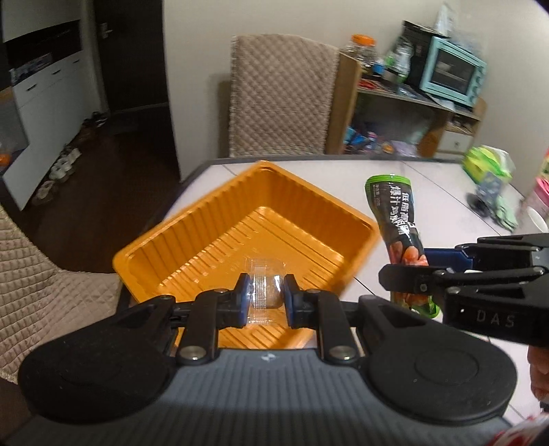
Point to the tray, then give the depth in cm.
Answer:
[192, 240], 32.9 cm

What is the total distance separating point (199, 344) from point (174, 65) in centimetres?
128.6

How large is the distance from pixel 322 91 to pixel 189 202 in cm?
83.8

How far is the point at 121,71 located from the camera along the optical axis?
6.899 ft

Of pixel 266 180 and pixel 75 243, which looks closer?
pixel 266 180

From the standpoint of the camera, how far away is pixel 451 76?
903 millimetres

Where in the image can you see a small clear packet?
(266, 291)

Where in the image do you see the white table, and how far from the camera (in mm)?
(439, 192), 504 mm

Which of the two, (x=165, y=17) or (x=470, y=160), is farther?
(x=165, y=17)

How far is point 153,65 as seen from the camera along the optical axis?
2.114m

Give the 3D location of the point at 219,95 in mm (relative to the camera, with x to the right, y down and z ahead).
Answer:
(-245, -614, 1174)

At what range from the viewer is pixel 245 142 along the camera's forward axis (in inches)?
43.06

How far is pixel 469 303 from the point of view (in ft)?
0.275

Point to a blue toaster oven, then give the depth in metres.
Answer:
(453, 72), 0.893 metres

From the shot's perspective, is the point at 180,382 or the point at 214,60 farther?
the point at 214,60

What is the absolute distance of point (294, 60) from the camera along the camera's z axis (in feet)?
2.917

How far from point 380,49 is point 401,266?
135.6 cm

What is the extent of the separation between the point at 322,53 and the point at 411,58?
497 millimetres

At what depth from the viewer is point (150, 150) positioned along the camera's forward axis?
186.5cm

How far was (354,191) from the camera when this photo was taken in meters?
0.475

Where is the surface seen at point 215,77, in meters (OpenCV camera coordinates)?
(-0.255, -0.678, 1.098)
